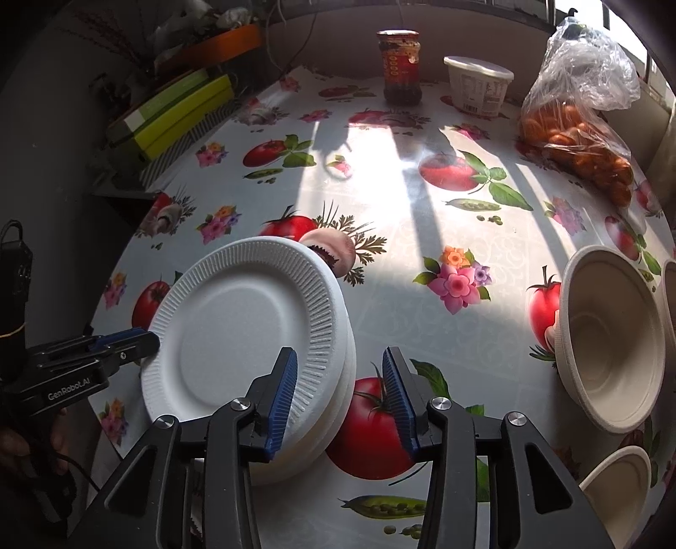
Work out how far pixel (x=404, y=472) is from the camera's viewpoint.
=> approximately 126 mm
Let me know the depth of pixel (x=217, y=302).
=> approximately 193 mm
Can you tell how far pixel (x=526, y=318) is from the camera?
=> approximately 156 mm
